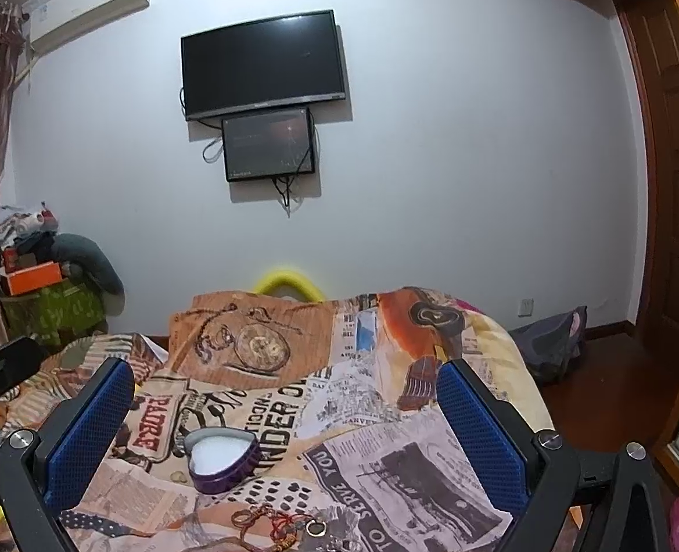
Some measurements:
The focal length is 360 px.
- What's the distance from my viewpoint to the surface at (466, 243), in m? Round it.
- 1.61 metres
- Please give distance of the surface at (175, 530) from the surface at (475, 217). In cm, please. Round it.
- 162 centimetres
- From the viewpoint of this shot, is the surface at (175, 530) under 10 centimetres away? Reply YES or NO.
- NO
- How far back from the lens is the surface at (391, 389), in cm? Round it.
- 60 centimetres
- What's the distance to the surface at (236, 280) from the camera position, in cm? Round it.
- 167 centimetres
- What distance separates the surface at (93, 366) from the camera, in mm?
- 979 millimetres
